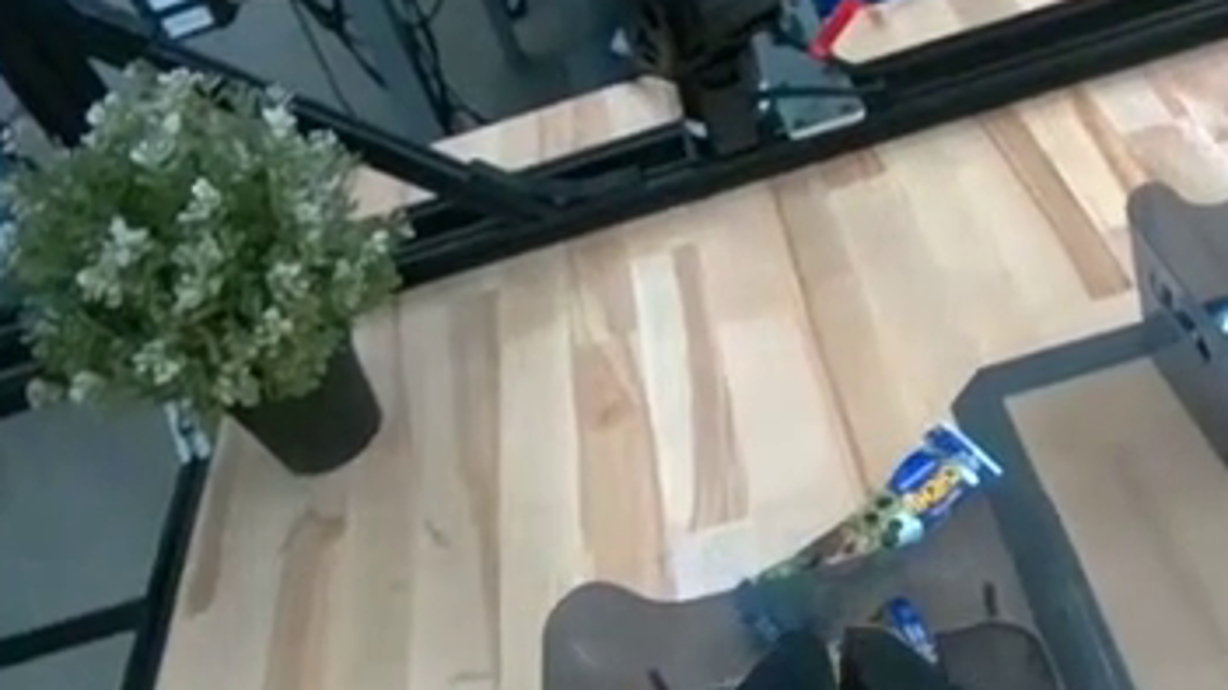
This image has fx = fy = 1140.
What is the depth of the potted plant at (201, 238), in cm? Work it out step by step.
Real size ≈ 15.7 cm
Edges: (166, 399), (236, 84)
Size in pixels = √((236 - 166)² + (399 - 84)²) = 323 px
Distance from the camera = focal length · real size / size in pixels = 1140 · 15.7 / 323 = 55.4 cm
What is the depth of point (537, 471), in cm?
61.2
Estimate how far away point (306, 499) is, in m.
0.64
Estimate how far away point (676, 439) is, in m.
0.60
